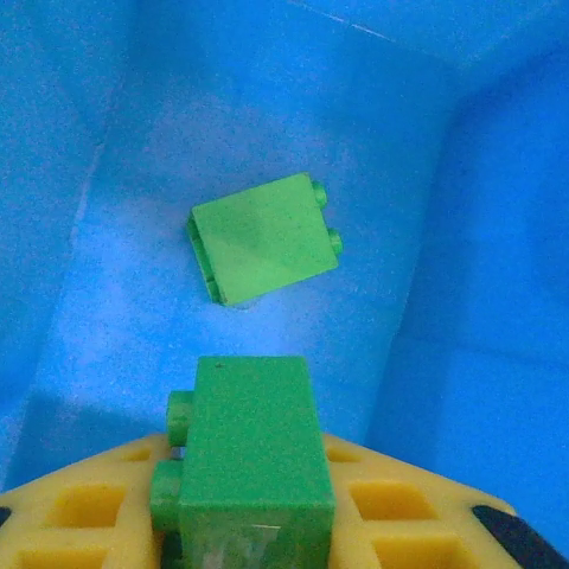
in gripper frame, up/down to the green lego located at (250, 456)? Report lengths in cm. 2.2 cm up
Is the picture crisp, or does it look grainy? It looks grainy and a bit soft, with visible noise across the blue surfaces.
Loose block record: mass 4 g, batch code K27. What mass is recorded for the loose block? 4 g
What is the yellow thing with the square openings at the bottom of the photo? It looks like the fingers of the gripper.
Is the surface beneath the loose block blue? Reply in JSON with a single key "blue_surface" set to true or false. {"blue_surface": true}
